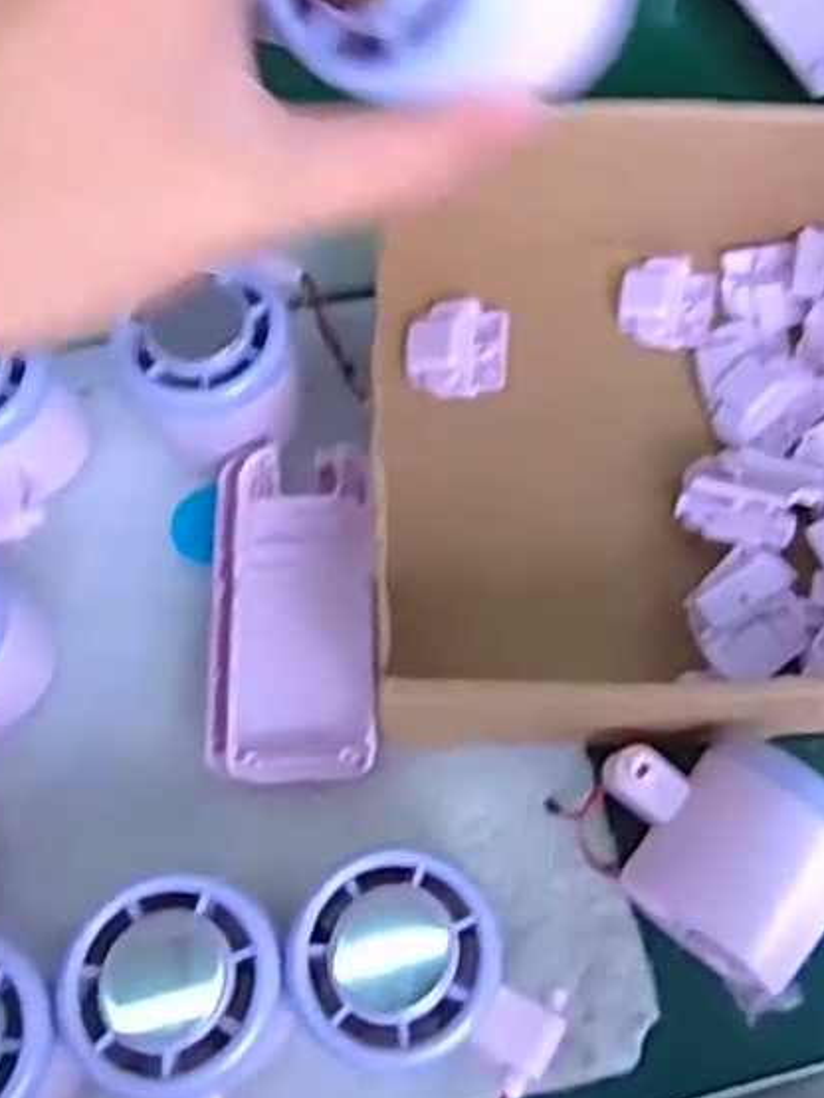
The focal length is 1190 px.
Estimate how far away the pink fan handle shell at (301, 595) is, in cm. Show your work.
Edge pixels: (274, 443), (272, 787)
Real size ≈ 10.8 cm
Apparent size = √((274 - 272)² + (787 - 443)²) = 344 px
Distance from the camera = focal length · real size / apparent size = 1190 · 10.8 / 344 = 37.4 cm
